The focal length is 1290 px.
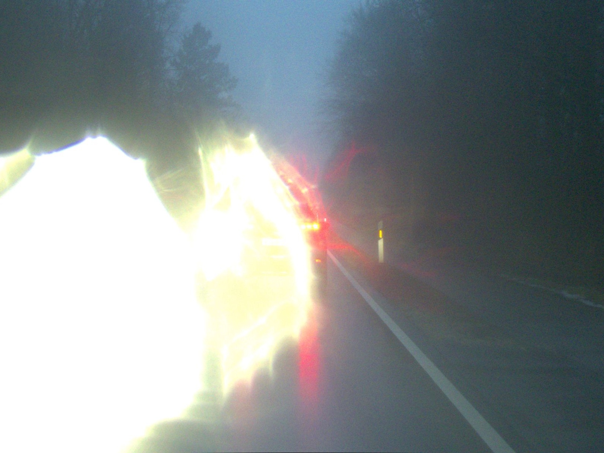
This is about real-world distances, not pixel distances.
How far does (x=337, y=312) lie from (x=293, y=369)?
46.4 inches

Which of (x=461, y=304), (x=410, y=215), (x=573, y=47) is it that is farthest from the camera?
(x=573, y=47)

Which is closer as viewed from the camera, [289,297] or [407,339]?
[407,339]

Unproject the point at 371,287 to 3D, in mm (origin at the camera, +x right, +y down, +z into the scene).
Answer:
(1156, 1003, 21476)

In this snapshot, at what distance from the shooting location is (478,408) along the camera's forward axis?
9.42 m

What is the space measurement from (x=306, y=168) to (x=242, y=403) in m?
4.02

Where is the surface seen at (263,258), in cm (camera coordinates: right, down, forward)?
(-64, 53, 2151)

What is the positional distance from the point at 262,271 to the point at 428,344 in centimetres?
810

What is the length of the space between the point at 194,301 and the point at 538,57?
78.8 feet

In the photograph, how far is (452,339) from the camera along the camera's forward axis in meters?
15.1

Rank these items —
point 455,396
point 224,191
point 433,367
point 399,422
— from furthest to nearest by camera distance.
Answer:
point 224,191, point 433,367, point 455,396, point 399,422

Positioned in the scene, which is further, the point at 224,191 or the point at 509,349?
the point at 224,191

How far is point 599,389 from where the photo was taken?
10.7 m

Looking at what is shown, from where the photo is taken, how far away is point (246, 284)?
2155 cm

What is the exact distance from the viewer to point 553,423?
8936 millimetres

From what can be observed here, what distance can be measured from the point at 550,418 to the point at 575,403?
0.68 metres

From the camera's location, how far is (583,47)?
126 ft

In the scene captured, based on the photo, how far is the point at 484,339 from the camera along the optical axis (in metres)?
15.1

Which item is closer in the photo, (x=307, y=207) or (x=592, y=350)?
(x=592, y=350)

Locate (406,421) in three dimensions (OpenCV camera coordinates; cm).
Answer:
(70, 130, 864)

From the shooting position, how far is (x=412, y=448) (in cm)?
794

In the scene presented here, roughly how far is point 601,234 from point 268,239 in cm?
1655

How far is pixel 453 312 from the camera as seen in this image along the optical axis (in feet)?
61.8
